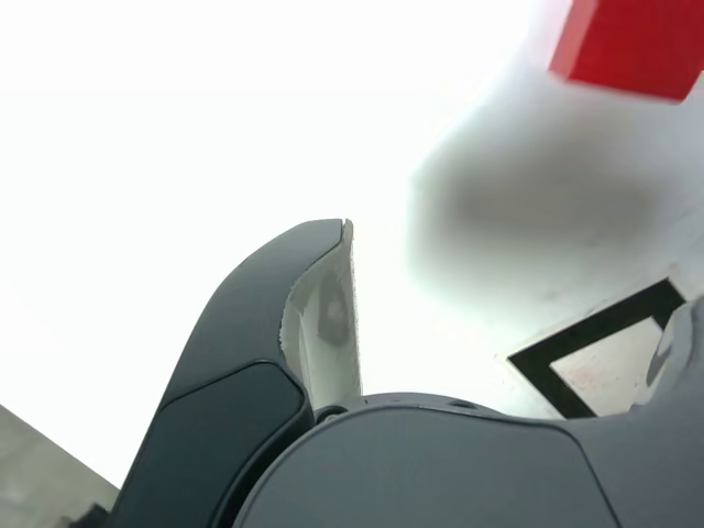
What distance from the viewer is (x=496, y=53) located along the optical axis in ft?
0.620

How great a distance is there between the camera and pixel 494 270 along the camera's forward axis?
24.2cm

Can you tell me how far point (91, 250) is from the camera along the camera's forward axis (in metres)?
0.309

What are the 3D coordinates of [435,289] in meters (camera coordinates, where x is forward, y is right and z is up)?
(0.258, 0.052, -0.015)

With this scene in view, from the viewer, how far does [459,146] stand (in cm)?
21.3

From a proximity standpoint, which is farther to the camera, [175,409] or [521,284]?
[521,284]

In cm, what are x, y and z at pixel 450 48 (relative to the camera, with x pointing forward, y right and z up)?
(19.3, 4.6, 9.7)

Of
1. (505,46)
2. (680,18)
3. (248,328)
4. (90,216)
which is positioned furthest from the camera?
(90,216)

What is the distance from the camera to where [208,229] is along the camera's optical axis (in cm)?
27.4

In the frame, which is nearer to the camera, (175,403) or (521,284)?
(175,403)

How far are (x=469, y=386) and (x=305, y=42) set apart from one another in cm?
23.0

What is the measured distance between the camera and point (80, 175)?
0.278 m

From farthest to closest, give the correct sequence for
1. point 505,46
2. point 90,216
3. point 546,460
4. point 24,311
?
point 24,311
point 90,216
point 505,46
point 546,460

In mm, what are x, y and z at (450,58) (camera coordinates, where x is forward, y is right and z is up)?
(195, 46, 94)

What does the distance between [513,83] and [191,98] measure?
0.166m

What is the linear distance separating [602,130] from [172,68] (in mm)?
217

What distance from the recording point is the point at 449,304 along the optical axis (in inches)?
10.25

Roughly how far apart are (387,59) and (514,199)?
0.307ft

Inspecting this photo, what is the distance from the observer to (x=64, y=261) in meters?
0.322

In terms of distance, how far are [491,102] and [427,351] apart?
0.515 ft

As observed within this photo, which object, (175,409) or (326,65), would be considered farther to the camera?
(326,65)

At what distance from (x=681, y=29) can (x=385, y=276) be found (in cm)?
17.2

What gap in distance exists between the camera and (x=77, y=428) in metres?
0.441
